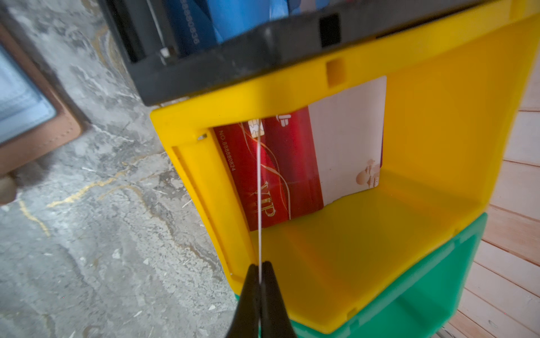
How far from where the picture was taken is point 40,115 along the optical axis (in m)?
0.086

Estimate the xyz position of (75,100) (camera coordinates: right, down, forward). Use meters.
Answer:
(-0.092, -0.031, 0.095)

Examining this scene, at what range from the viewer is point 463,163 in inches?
4.94

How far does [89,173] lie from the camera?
0.106 meters

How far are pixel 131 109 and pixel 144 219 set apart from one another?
0.215ft

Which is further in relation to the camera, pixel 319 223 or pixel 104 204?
pixel 319 223

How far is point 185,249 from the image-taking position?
14.3 cm

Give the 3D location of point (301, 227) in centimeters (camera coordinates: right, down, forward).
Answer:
(3.5, 4.5, 14.8)

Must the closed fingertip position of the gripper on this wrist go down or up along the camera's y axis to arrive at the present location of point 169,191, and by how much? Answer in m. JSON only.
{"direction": "up", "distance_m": 0.035}

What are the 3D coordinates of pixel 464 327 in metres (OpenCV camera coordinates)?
(0.432, 0.313, 0.392)

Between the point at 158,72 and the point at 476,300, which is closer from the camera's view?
the point at 158,72

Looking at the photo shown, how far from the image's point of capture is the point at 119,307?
0.138 metres

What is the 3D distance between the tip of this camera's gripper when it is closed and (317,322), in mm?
42

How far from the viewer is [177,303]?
15.6 cm

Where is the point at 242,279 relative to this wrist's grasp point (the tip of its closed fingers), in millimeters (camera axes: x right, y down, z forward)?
(-9, 18, 26)

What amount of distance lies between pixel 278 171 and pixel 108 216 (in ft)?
0.362

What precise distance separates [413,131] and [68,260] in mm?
254

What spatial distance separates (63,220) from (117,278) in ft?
0.168

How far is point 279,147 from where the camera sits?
125 millimetres

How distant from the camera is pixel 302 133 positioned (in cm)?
12.6

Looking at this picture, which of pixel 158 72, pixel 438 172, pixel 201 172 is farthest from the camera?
pixel 438 172

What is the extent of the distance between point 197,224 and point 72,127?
0.089m

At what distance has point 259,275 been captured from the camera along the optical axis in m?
0.082

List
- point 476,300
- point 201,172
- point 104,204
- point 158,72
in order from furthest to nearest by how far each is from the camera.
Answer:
point 476,300, point 104,204, point 201,172, point 158,72

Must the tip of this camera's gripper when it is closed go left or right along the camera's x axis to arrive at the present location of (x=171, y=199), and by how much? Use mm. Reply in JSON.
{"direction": "left", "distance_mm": 57}

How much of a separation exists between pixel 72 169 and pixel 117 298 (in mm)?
93

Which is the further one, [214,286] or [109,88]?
[214,286]
